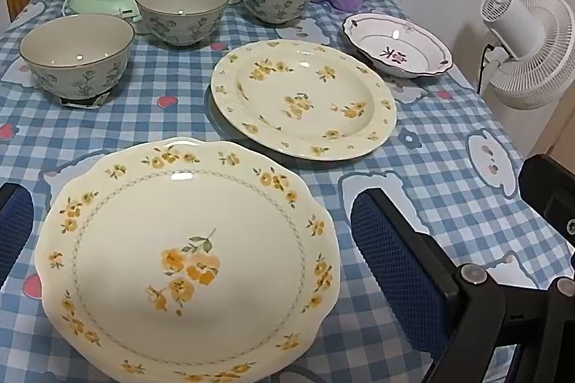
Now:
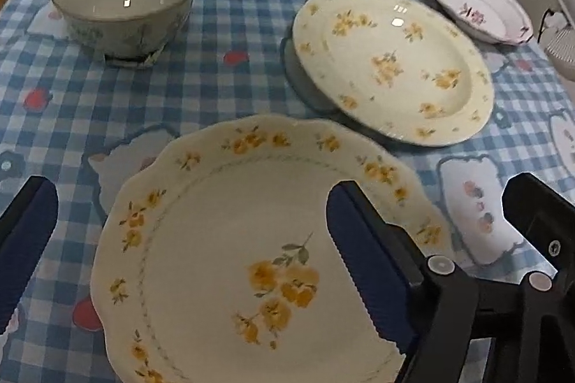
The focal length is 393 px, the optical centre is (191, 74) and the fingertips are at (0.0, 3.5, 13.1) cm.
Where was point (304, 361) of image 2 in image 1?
[205, 326]
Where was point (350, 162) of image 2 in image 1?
[249, 173]
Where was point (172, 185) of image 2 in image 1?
[103, 188]
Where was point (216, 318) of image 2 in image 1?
[133, 289]
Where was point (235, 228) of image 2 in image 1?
[152, 223]
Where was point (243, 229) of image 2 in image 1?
[158, 224]
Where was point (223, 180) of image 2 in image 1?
[144, 186]
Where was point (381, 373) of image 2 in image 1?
[272, 339]
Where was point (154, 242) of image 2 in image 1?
[87, 230]
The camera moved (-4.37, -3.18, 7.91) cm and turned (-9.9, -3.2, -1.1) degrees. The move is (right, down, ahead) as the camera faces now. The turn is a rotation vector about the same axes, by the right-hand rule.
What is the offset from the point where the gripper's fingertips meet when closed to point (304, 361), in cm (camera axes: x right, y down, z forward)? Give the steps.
Same point in image 1: (205, 326)
Lens distortion: too large to triangulate
Depth ≈ 16.9 cm
Right of the camera ≈ 6.3 cm
Down from the camera ≈ 16.0 cm
From the fingertips = (right, down, depth) − fingertips = (6.3, 16.0, 16.9) − (0.0, 3.5, 13.1) = (6.3, 12.5, 3.8) cm
Would the fingertips close on that exact spot? no
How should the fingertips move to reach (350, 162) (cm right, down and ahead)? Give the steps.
Same point in image 1: (249, 173)
Lens distortion: too large to triangulate
Depth ≈ 24.9 cm
Right of the camera ≈ 10.9 cm
Down from the camera ≈ 6.0 cm
From the fingertips = (right, down, depth) − fingertips = (10.9, 6.0, 24.9) − (0.0, 3.5, 13.1) = (10.9, 2.5, 11.8) cm
Would the fingertips close on that exact spot? no
